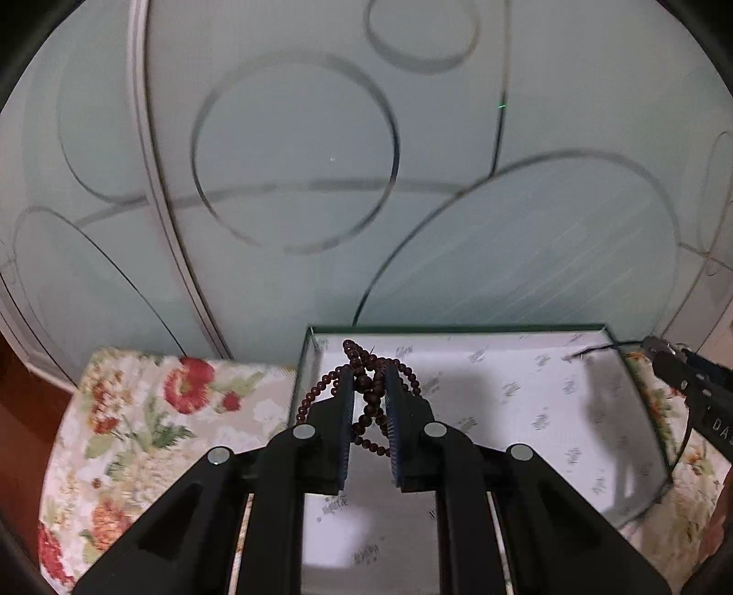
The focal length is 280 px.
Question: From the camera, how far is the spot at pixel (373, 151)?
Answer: 157 millimeters.

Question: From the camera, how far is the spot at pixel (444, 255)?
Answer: 211 millimeters.

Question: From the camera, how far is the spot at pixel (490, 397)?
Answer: 218 millimeters.

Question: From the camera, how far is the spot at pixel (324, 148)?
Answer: 155 millimeters.

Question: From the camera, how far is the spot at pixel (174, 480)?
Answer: 149 millimeters.

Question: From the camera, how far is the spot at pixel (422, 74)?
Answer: 121 millimeters.

